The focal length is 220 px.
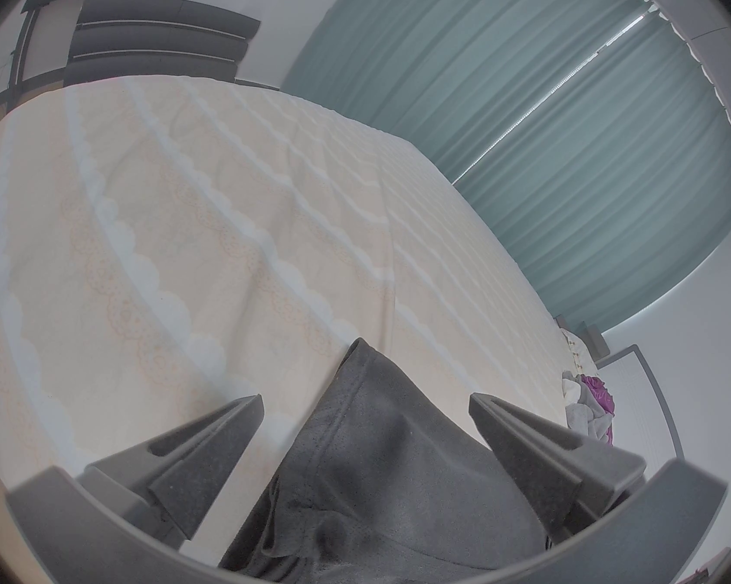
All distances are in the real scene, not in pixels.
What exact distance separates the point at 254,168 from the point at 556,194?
1.636 metres

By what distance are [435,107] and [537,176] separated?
775mm

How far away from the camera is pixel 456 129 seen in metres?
1.163

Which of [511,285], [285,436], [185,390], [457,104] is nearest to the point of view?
[185,390]

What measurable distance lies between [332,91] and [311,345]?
6.515ft

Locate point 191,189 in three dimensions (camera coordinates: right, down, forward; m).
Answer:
(-0.125, -0.074, 0.129)

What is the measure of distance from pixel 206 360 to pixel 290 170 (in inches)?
8.13

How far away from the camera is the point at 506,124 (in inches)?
39.67

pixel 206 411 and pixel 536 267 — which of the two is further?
pixel 536 267

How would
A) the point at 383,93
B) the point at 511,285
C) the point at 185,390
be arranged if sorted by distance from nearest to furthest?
1. the point at 185,390
2. the point at 511,285
3. the point at 383,93

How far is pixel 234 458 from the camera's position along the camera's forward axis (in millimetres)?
64

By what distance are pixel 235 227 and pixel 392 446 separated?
171 millimetres

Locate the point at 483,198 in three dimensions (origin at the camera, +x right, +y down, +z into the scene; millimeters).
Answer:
(768, -612, 1295)

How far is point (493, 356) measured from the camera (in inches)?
11.36

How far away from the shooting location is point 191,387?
0.078 meters

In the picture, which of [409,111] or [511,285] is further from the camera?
[409,111]

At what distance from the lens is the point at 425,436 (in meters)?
0.128

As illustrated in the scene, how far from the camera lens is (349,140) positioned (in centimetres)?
40.9

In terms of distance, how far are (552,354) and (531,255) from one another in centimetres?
97.5

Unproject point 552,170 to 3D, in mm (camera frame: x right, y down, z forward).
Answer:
(1136, -738, 1007)

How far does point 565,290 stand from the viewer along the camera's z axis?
4.273 feet

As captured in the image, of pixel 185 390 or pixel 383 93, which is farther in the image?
pixel 383 93

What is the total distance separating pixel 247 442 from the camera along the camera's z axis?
0.250ft
